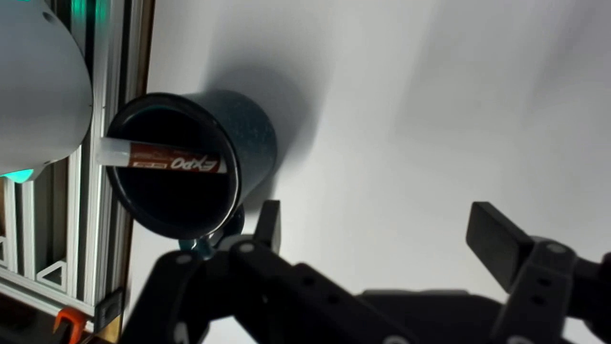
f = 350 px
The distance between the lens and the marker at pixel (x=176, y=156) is 25 cm.
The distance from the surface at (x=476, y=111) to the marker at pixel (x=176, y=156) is 22 cm.
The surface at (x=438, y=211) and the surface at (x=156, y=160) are 23 cm apart.
